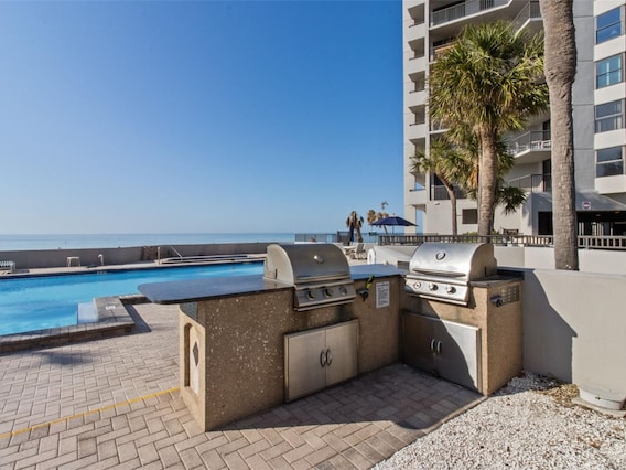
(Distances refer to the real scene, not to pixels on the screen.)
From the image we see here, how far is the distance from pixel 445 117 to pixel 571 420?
874 centimetres

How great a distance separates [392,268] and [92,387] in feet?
14.1

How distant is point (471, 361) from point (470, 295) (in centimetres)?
78

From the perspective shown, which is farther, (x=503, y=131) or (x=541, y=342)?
(x=503, y=131)

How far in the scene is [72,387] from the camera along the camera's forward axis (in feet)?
12.4

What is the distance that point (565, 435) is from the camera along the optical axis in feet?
9.43

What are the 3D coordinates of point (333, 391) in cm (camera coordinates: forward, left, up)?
(369, -24, -183)

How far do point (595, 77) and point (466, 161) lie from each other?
873 centimetres

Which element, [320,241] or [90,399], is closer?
[90,399]

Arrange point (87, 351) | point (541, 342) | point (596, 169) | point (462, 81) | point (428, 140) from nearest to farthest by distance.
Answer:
point (541, 342) < point (87, 351) < point (462, 81) < point (596, 169) < point (428, 140)

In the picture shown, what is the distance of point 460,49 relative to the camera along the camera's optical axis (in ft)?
29.5

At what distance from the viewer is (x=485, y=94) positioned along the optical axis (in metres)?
8.57

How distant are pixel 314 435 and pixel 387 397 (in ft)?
3.45

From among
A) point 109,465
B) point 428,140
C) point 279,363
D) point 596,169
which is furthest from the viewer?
point 428,140

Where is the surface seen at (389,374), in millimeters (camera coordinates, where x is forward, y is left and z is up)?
(4115, -1000, -1819)

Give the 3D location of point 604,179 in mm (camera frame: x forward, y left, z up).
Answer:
(16137, -14800, 2819)

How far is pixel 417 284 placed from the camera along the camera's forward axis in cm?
421

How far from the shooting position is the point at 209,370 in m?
2.88

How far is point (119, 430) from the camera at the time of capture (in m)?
2.92

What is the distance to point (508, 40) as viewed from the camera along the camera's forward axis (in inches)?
352

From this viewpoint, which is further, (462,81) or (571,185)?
(462,81)

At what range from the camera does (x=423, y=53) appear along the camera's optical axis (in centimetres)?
2221

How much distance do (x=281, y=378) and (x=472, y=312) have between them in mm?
2307
